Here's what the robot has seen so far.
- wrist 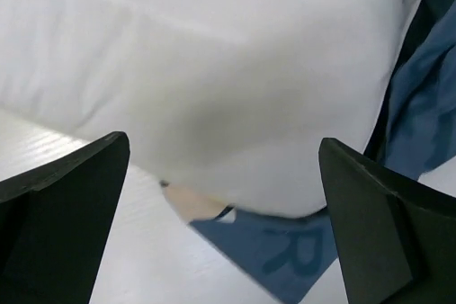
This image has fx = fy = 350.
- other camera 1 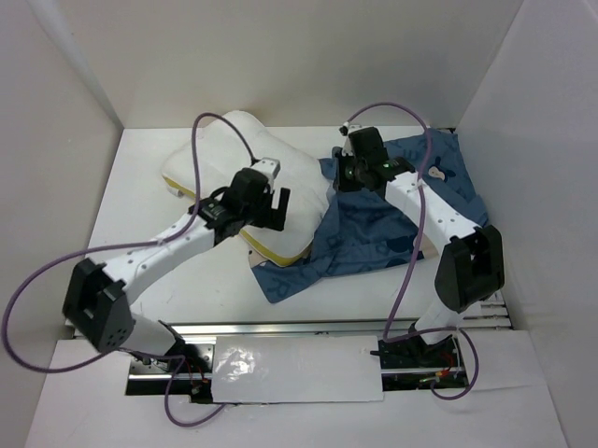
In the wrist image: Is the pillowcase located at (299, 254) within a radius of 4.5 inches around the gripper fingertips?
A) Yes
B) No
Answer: B)
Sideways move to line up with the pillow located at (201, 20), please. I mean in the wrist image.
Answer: 0.6 inches to the left
